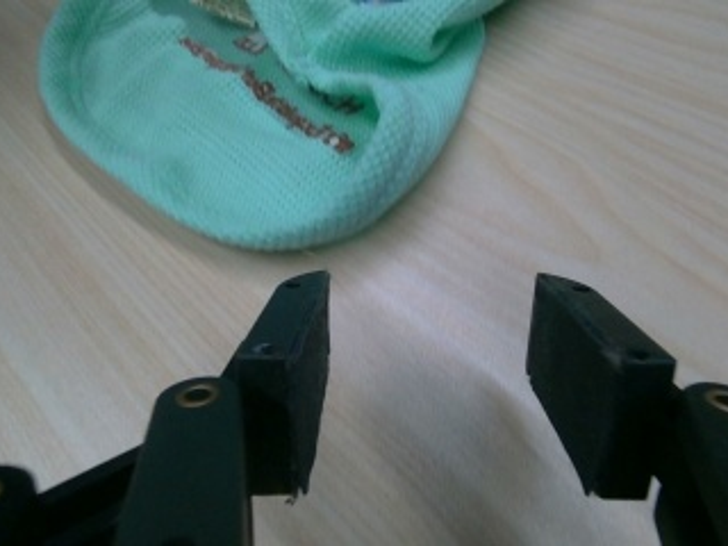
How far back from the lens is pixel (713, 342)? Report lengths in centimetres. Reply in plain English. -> The distance from the camera to pixel (713, 342) comes out to 12.2 centimeters.
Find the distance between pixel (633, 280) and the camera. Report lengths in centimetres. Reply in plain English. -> The distance from the camera to pixel (633, 280) comes out to 13.3 centimeters.
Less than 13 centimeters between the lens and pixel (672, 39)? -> No.
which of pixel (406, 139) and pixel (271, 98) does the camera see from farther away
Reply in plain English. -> Of pixel (406, 139) and pixel (271, 98), the more remote from the camera is pixel (271, 98).
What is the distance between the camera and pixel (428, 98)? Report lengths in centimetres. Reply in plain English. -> The range from the camera to pixel (428, 98) is 16.1 centimeters.
